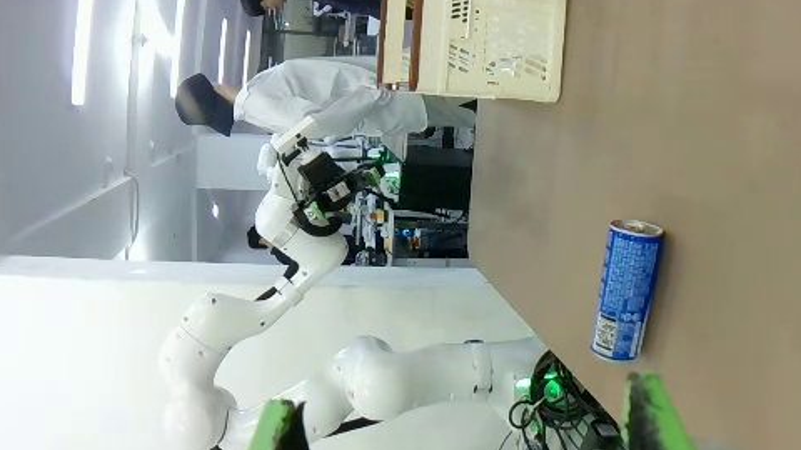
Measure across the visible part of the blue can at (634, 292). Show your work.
Real size ≈ 5.2 cm
Opposite edges: (600, 286), (653, 296)
Size in pixels = √((653 - 600)² + (296 - 286)²) = 54 px
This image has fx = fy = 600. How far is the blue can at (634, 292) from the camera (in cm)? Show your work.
Distance from the camera = focal length × real size / size in pixels = 600 × 5.2 / 54 = 57.8 cm
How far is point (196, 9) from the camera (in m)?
4.875
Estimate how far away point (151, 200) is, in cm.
426.4
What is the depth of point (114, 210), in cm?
346.4
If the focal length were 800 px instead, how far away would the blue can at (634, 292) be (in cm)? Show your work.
Distance from the camera = focal length × real size / size in pixels = 800 × 5.2 / 54 = 77.0 cm
